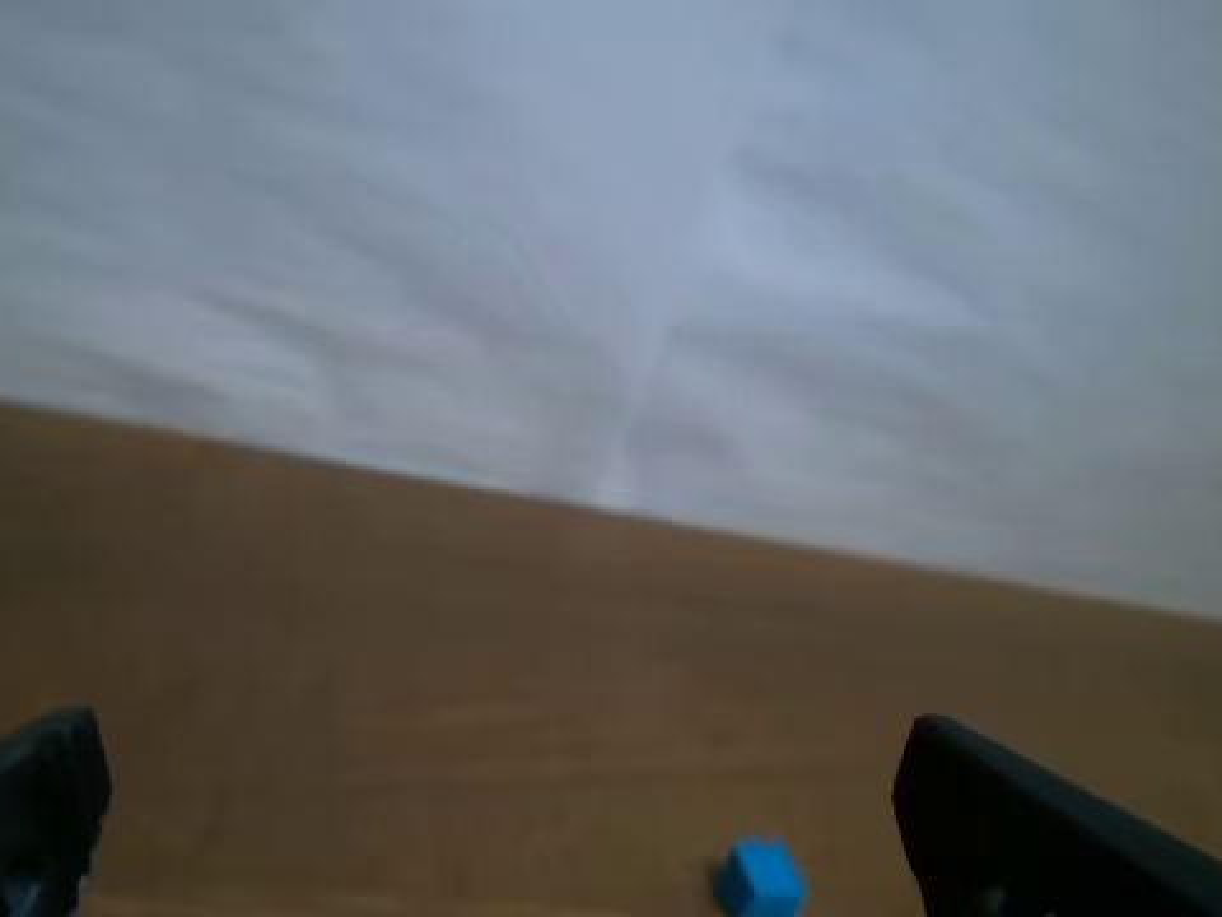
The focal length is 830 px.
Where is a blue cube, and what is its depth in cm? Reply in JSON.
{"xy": [759, 882], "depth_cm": 36.9}
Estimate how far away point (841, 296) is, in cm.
66.3
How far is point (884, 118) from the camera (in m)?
0.603
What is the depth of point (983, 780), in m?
0.080
